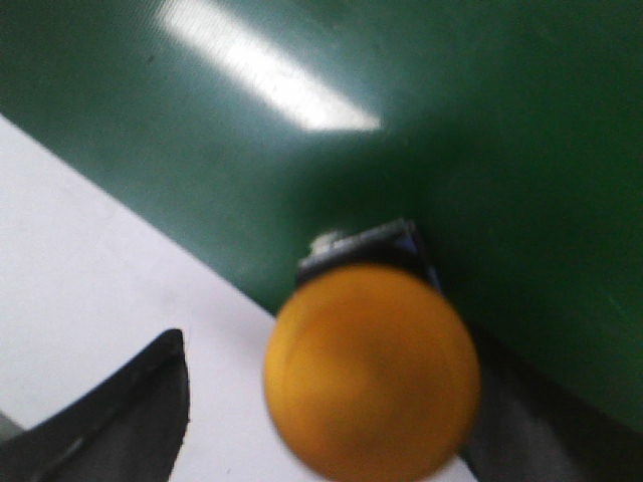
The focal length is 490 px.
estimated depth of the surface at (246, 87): 15.3 centimetres
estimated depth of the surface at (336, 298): 8.7 centimetres
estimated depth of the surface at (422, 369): 8.1 centimetres
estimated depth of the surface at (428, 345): 8.2 centimetres
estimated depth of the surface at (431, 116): 14.9 centimetres
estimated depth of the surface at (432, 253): 15.4 centimetres
